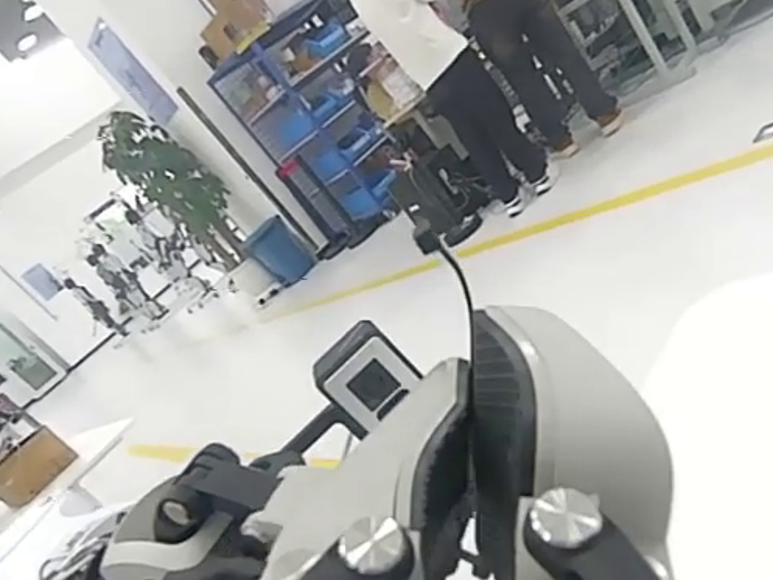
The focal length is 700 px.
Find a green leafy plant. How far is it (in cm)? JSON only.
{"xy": [162, 168], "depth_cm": 537.4}
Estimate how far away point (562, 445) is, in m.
0.098
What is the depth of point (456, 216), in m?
3.922
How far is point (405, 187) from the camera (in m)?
4.067
